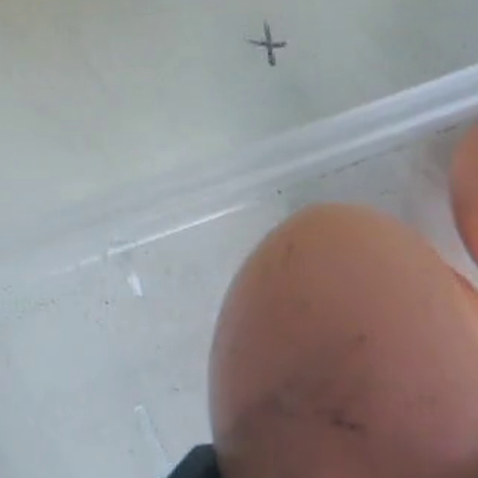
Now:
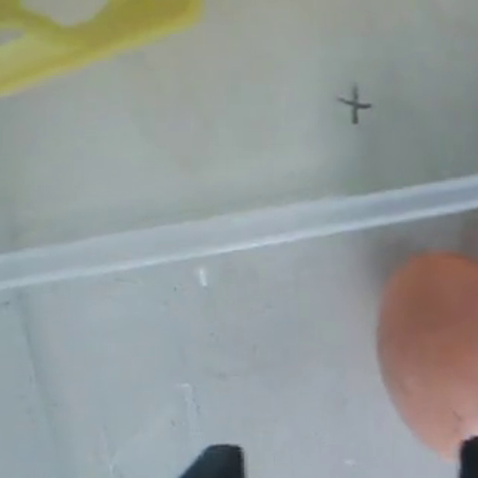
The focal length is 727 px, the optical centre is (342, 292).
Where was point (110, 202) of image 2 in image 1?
[14, 208]
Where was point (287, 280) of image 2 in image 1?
[226, 263]
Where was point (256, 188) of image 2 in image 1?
[173, 168]
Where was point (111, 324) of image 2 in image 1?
[39, 343]
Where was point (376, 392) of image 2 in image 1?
hidden
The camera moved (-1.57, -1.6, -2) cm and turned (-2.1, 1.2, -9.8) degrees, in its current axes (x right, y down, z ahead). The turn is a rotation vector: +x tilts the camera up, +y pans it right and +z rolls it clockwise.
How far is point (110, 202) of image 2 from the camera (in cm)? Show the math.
Same point in image 1: (14, 208)
Lens distortion: small
With the camera's turn undone = (14, 208) rotated by (2.1, -1.2, 9.8) degrees = (15, 123)
Disparity in x = 15 - 110 = -95 px
Pixels from centre = 15 - 342 = -327 px
Depth = (focal length · move right - pixels from centre · move ahead) / disparity = (727 · (-1.57) - (-327) · (-2)) / (-95) = (-1141.39 - 654) / (-95) = -1795.39 / (-95) = 18.9 cm
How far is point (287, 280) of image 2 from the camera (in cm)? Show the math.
Same point in image 1: (226, 263)
Lens distortion: small
With the camera's turn undone = (226, 263) rotated by (2.1, -1.2, 9.8) degrees = (219, 215)
Disparity in x = 219 - 287 = -68 px
Pixels from centre = 219 - 342 = -123 px
Depth = (focal length · move right - pixels from centre · move ahead) / disparity = (727 · (-1.57) - (-123) · (-2)) / (-68) = (-1141.39 - 246) / (-68) = -1387.39 / (-68) = 20.4 cm
